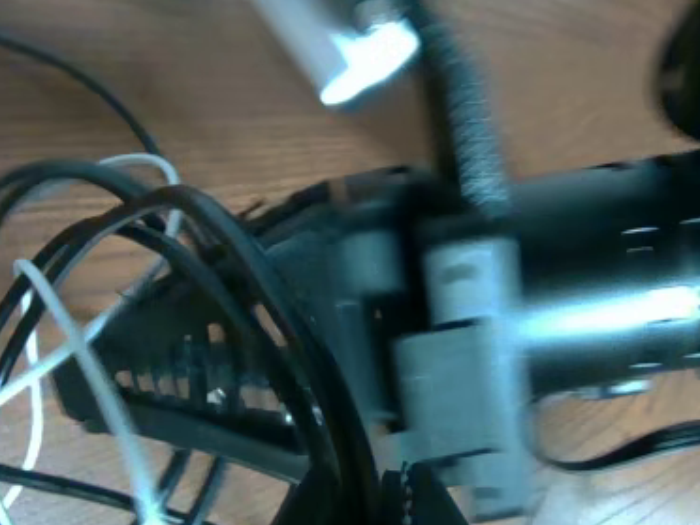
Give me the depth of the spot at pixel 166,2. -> 13.7 in
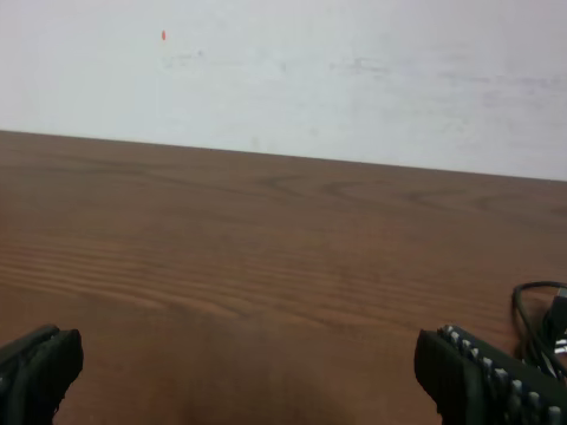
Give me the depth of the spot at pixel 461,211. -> 20.2 in
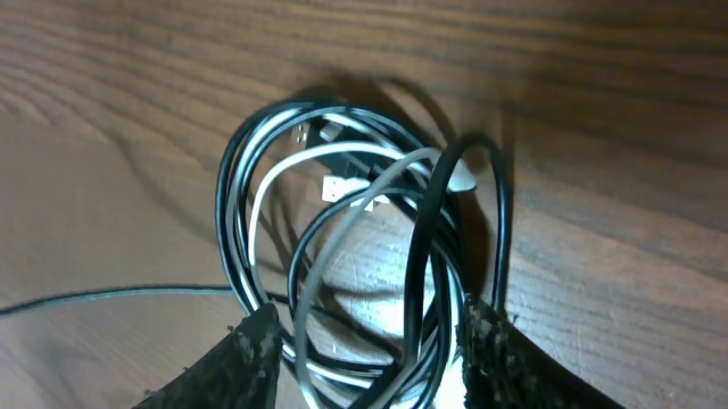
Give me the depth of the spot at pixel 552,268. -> 5.6 in
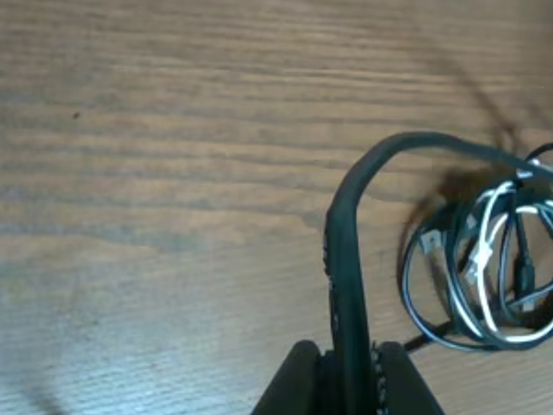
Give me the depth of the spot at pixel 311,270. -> 13.3 in
